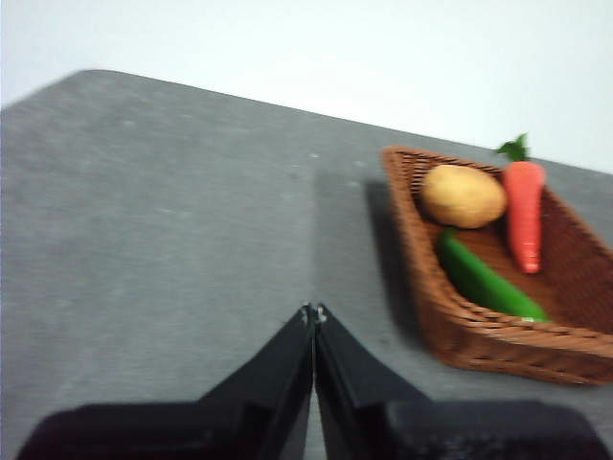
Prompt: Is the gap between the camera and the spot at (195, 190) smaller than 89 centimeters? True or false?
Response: true

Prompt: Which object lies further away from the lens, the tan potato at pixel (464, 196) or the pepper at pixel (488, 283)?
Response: tan potato

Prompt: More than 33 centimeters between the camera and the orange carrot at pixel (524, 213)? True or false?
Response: true

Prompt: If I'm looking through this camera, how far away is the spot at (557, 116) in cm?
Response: 77.0

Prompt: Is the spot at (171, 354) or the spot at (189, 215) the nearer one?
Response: spot at (171, 354)

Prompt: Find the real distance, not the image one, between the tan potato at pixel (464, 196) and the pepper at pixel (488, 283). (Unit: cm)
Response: 11.6

